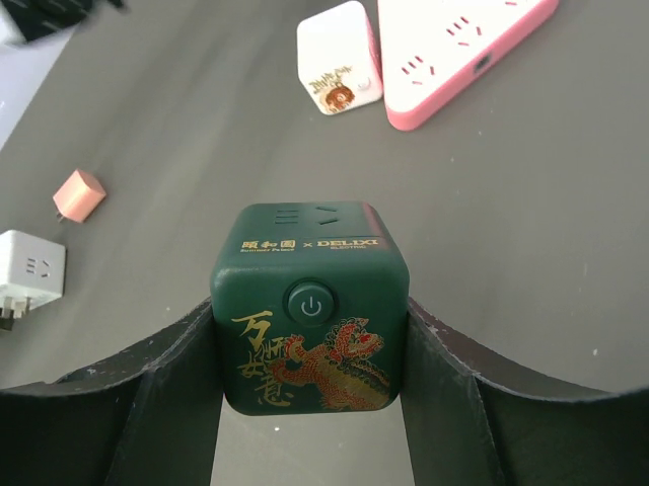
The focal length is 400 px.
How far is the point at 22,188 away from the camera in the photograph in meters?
0.520

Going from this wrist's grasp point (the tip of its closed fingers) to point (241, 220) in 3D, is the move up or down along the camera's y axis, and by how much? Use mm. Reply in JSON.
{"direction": "up", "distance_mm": 29}

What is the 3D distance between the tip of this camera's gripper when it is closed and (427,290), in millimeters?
140

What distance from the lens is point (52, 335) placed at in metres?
0.405

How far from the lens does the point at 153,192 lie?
0.412m

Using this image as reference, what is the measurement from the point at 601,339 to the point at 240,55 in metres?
0.414

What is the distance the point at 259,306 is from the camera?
11.0cm

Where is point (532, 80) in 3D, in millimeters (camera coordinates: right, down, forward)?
(152, -121, 286)

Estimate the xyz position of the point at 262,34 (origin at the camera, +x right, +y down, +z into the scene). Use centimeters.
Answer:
(-6.7, -22.8, 42.5)

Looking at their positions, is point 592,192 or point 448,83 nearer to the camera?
point 592,192

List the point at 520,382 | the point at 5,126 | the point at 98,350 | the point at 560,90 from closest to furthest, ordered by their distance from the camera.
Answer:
the point at 520,382, the point at 560,90, the point at 98,350, the point at 5,126

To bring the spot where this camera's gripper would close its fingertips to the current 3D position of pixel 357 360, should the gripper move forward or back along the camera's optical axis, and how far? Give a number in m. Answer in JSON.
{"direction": "back", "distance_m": 0.030}

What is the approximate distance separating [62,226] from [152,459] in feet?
1.559

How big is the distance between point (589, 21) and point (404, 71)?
0.448 feet

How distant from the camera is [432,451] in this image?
0.314 ft

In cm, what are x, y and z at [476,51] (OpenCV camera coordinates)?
(10.9, -14.0, 28.2)

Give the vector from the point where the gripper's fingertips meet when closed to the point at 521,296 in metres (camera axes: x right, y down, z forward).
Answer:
(0.125, 0.011, 0.095)

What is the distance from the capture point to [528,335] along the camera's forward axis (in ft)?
0.772

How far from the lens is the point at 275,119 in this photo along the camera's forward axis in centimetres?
37.6

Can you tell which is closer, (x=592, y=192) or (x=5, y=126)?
(x=592, y=192)

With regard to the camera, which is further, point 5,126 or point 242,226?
point 5,126

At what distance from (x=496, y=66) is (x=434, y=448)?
11.72 inches

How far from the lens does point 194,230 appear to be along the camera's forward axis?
0.372 meters

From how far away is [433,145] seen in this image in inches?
11.85

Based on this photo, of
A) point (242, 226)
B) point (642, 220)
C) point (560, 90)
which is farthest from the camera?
point (560, 90)

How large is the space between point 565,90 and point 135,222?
15.61 inches

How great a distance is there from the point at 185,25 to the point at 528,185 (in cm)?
45.2
